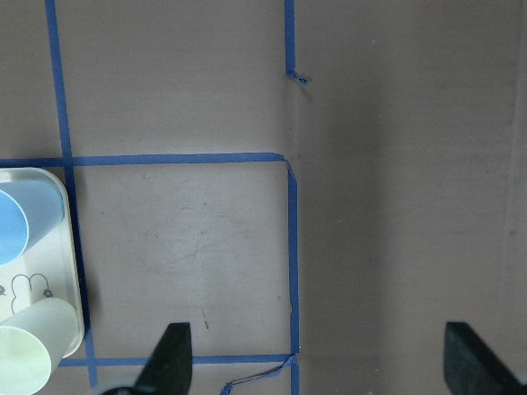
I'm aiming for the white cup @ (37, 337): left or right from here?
left
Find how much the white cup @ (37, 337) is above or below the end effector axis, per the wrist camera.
down by 11.7 centimetres
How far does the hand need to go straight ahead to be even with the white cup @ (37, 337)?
22.1 centimetres
